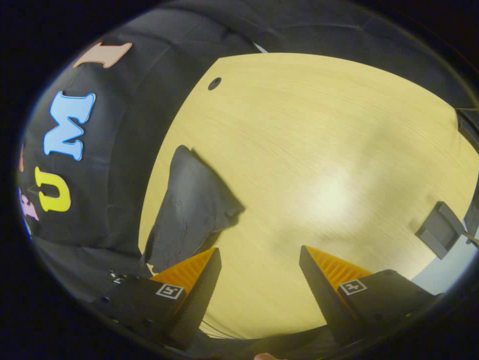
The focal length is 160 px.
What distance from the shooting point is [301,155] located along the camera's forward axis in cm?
19.7

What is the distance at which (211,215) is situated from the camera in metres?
0.25

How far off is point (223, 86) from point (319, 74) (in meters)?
0.26

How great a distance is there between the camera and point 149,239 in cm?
44.4

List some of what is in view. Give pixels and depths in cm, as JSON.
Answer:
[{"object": "worktop", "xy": [337, 150], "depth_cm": 16.6}]

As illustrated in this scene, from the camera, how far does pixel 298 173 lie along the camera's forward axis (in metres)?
0.20

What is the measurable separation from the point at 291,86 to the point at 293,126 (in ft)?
0.32

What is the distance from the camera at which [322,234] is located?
0.16m

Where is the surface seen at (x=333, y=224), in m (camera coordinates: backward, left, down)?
(-0.156, -0.109, 0.059)

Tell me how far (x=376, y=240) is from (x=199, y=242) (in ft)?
0.89

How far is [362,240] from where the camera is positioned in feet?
0.42

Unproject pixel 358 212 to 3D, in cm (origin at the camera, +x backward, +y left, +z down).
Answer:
(-13.8, -13.2, 4.1)

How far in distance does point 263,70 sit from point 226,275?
0.49m

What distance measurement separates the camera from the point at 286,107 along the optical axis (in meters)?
0.22

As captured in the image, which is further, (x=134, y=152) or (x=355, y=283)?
(x=134, y=152)

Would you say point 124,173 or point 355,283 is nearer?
point 355,283

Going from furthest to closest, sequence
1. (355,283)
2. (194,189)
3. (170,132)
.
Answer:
(170,132) → (194,189) → (355,283)

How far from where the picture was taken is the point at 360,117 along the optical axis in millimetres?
147
